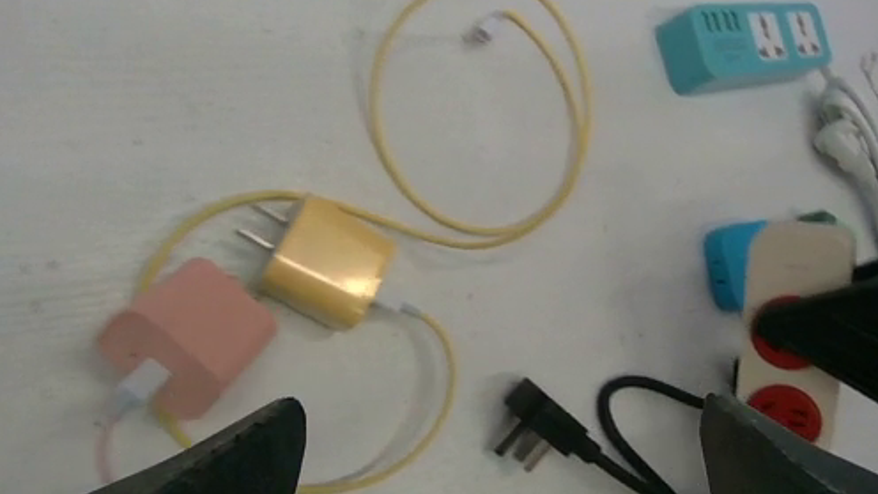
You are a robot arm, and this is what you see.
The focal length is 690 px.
Query: What distance separates the black plug located at (544, 425) from the camera, in millimeters? Answer in a sentence.
Result: Its depth is about 323 millimetres.
Query: How far away along the pointing direction is the pink plug located at (199, 324) from the gripper fingertips, in millimeters? Tell me briefly.
Result: Roughly 67 millimetres ahead of the tips.
Query: Fingertips to the yellow plug located at (328, 262), what's the distance, in millimeters? Tell me briefly.
Result: Approximately 149 millimetres.
Query: In the left-right direction, how far is the pink plug located at (199, 324) from the fingers, in millimeters? Tell me briefly.
Result: From here, 108 millimetres left.
